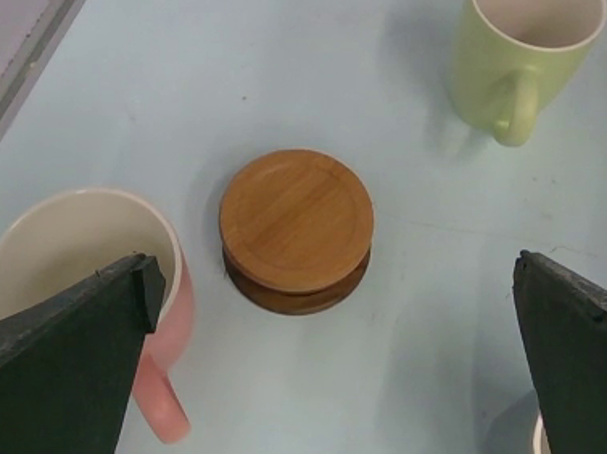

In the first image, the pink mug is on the left.
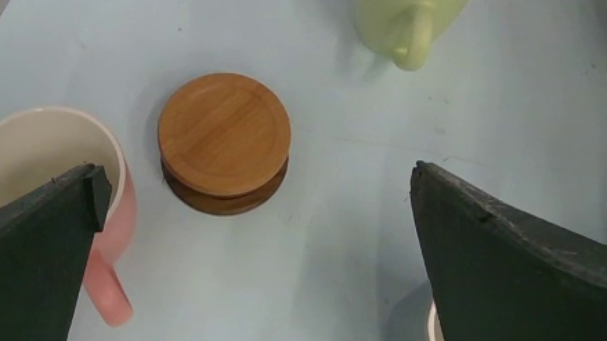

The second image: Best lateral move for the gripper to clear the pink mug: right.
